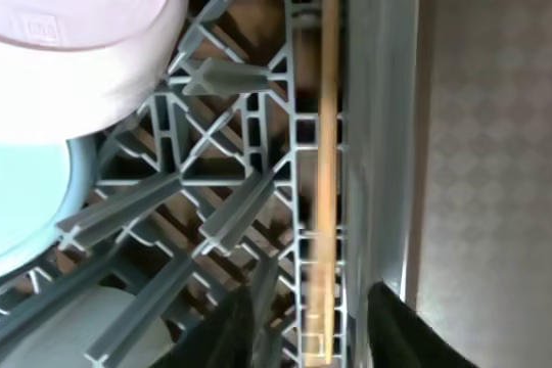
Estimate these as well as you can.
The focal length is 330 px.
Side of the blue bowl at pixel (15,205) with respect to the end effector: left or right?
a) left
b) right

a

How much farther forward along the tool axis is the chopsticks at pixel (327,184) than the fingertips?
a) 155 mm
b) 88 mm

b

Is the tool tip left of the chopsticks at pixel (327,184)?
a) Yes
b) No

a

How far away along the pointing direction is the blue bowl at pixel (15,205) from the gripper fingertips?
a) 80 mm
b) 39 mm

b

